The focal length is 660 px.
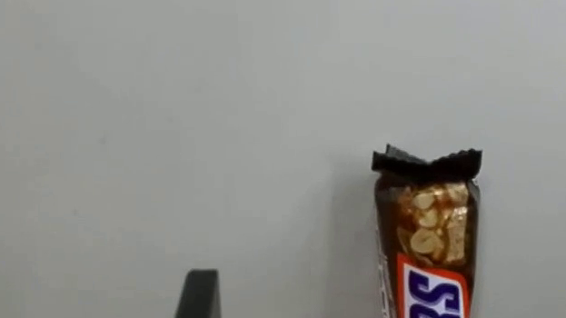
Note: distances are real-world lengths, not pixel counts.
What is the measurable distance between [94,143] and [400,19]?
0.107 m

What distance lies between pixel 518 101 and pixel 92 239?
0.490ft

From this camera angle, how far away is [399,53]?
219mm

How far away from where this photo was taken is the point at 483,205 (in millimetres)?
226

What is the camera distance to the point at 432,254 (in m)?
0.202

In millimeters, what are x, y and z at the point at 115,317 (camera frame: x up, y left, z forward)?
(-55, 58, 226)

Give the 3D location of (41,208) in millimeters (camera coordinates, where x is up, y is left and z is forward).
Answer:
(-17, 81, 220)

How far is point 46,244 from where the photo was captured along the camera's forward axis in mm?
222

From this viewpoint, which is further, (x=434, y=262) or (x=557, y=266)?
(x=557, y=266)

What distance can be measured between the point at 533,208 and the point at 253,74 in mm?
105

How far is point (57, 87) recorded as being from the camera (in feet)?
0.708

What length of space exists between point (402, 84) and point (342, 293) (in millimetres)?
74

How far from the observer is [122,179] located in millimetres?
220

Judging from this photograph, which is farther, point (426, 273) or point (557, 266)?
point (557, 266)

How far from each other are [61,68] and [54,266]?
2.61 inches

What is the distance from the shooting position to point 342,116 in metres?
0.220

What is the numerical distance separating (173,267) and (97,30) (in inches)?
3.21

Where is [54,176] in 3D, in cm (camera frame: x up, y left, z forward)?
(-0.6, 7.6, 21.9)

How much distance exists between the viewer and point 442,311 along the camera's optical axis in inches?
7.98

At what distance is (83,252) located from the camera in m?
0.223
